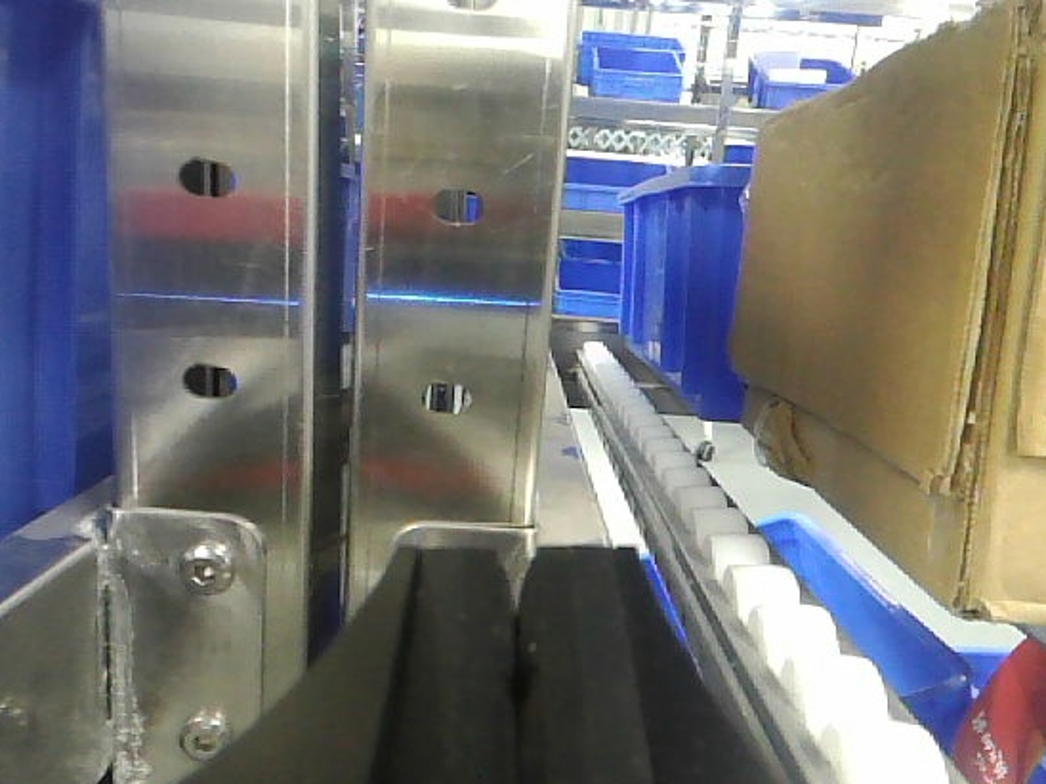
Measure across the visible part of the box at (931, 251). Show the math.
Actual size ≈ 19.5 cm
Edges: (931, 37), (931, 592)
Size in the image = 592 - 37 = 555 px
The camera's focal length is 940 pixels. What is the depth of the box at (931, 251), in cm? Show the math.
Depth = focal length × actual size / size in the image = 940 × 19.5 / 555 = 33.0 cm
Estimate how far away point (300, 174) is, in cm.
22.5
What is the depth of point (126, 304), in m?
0.224
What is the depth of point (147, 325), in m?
0.223
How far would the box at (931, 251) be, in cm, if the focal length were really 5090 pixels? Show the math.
Depth = focal length × actual size / size in the image = 5090 × 19.5 / 555 = 178.8 cm
